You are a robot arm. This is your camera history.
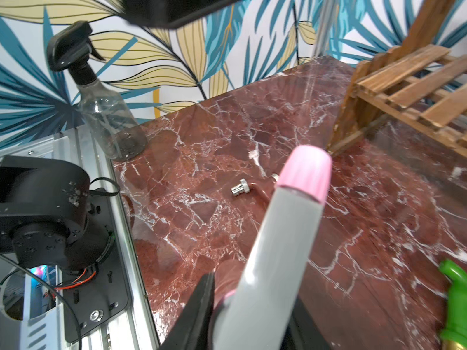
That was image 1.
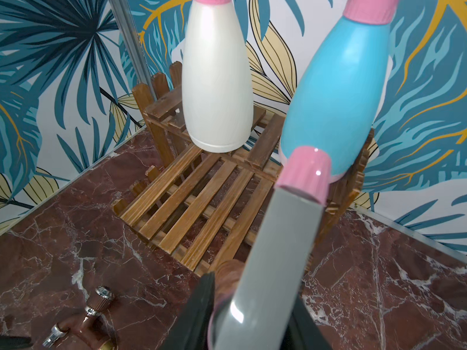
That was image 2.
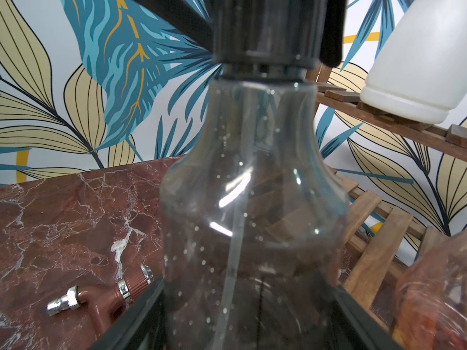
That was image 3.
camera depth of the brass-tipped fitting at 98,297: 24.7cm
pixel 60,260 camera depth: 29.6cm
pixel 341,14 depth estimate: 6.6cm
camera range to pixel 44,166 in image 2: 55.1cm
